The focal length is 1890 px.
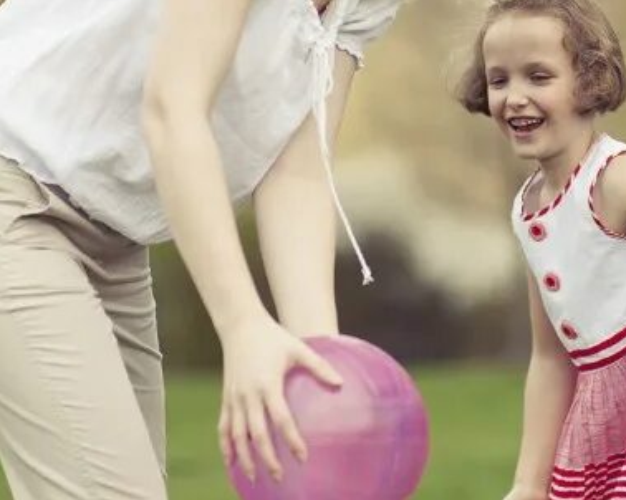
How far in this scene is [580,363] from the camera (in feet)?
12.0

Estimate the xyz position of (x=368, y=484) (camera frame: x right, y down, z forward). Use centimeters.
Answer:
(8, 33, 273)

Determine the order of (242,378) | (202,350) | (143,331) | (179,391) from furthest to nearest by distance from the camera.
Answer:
(202,350) > (179,391) > (143,331) > (242,378)

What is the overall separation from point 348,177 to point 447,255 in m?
1.59

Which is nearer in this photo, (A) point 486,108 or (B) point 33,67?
(B) point 33,67

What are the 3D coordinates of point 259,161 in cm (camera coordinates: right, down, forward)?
(-9, -14, 306)

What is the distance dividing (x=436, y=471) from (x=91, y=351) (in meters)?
8.42

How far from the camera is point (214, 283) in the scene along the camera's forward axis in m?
2.59

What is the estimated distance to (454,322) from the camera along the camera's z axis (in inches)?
870

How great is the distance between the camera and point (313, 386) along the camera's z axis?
8.49ft

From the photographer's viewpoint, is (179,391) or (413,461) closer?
(413,461)

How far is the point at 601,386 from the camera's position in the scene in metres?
3.63

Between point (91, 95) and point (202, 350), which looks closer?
point (91, 95)

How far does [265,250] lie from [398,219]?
741 inches

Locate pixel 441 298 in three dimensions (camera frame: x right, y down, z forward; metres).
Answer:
(1.49, 0.57, 22.01)

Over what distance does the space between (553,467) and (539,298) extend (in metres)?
0.33

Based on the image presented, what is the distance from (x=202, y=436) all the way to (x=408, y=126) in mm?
9141

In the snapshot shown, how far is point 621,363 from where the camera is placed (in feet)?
11.8

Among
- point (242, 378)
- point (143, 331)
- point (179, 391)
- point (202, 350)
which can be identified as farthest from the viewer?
point (202, 350)

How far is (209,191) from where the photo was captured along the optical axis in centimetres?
258

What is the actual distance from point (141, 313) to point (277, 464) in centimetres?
82

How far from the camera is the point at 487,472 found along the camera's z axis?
1094 centimetres

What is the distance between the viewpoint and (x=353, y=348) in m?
2.75
